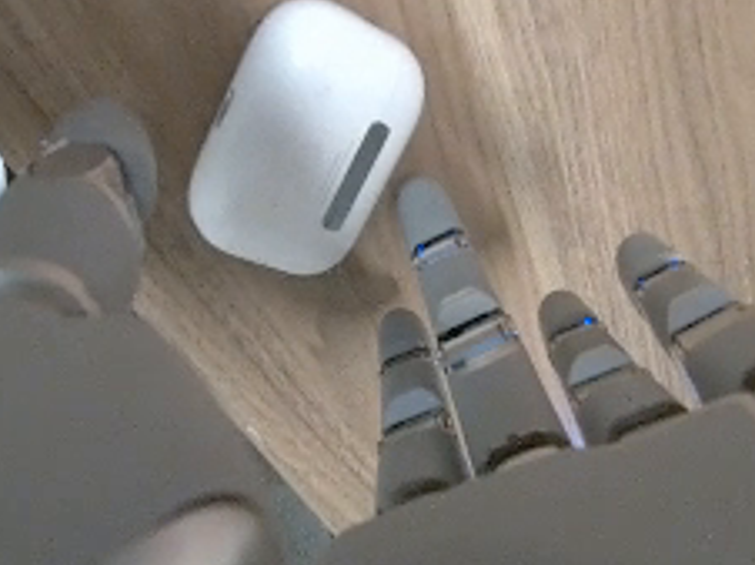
### Please work out how wide the case at (305, 135) is. [centimeters] Answer in a sentence.
From the image, the width of the case at (305, 135) is estimated at 4.0 centimetres.

### Tell me how long the case at (305, 135) is, end to end. [centimeters] Answer in a sentence.
End to end, the case at (305, 135) spans about 5.7 centimetres.

